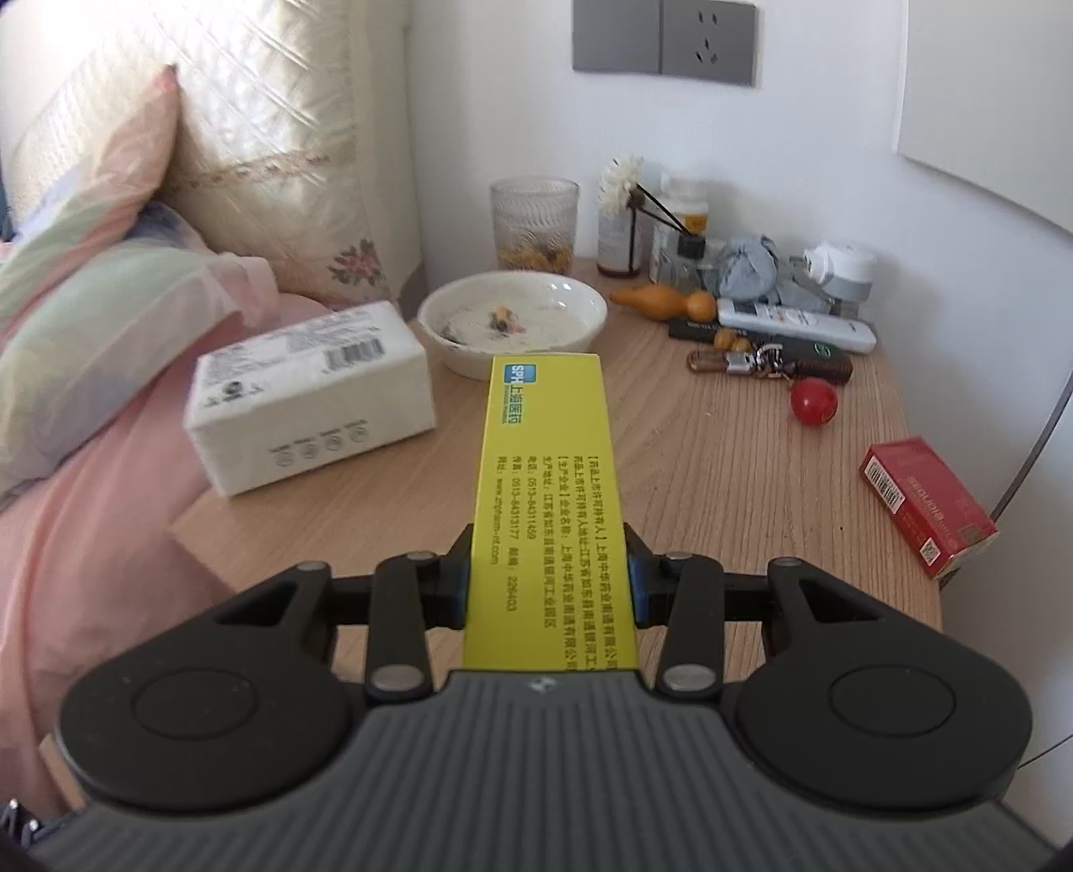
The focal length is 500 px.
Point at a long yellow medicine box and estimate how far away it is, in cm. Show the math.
Position in the image: (547, 483)
Opposite edges: (475, 512), (621, 512)
Apparent size = 621 − 475 = 146 px
True size ≈ 3.7 cm
Distance = focal length × true size / apparent size = 500 × 3.7 / 146 = 12.7 cm
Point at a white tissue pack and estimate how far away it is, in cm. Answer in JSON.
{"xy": [309, 403], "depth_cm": 23.4}
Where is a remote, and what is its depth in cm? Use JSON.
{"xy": [799, 326], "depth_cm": 36.2}
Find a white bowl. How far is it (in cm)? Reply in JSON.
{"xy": [514, 319], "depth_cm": 37.8}
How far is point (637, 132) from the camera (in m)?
0.423
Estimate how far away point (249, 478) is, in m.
0.236
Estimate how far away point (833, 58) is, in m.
0.303
